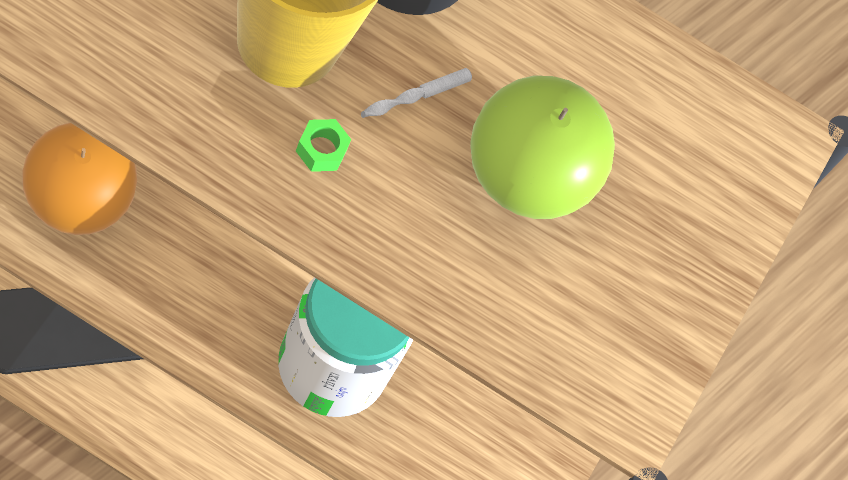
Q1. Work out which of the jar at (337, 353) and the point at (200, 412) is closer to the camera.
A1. The jar at (337, 353).

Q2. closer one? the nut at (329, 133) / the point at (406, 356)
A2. The nut at (329, 133).

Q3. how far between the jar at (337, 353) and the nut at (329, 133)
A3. 0.18 m.

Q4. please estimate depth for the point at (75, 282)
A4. 1.33 m.

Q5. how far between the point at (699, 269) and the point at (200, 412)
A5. 0.60 m.

